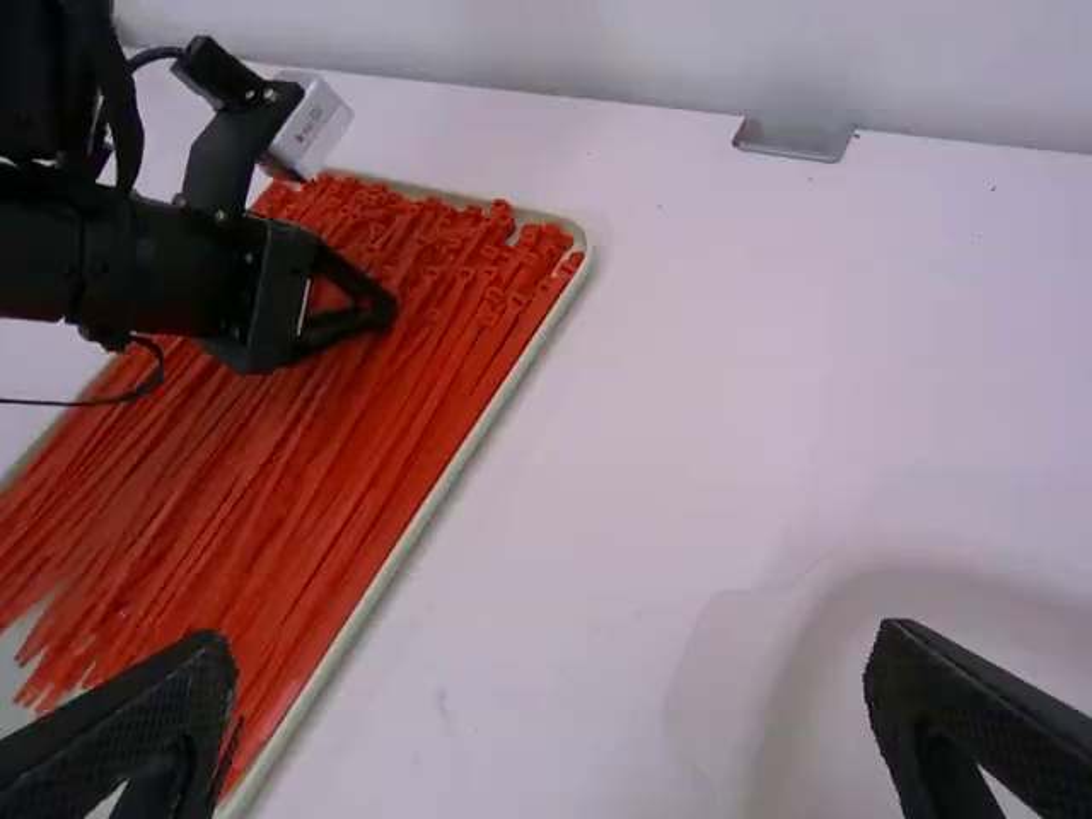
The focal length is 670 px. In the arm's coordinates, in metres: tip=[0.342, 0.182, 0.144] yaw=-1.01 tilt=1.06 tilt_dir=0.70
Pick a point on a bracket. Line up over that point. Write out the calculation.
Bracket: pixel (794, 140)
Where the gripper would land: (673, 780)
Error right in the picture: about 0.107 m
Error up in the picture: about 0.338 m
Picture right, in the arm's axes = (cos(yaw), sin(yaw)) = (cos(-1.01), sin(-1.01)) = (0.532, -0.847)
Picture up, in the arm's axes = (-sin(yaw), cos(yaw)) = (0.847, 0.532)
Move = error right * picture right + error up * picture up = 0.107 * (0.532, -0.847) + 0.338 * (0.847, 0.532) = (0.343, 0.089) m
Goal = tip + move = (0.342, 0.182) + (0.343, 0.089) = (0.685, 0.271) m
Length of the move = sqrt(0.343^2 + 0.089^2) = 0.354 m
Lined up to begin with (within 0.02 m)? 0.354 >= 0.02, so no
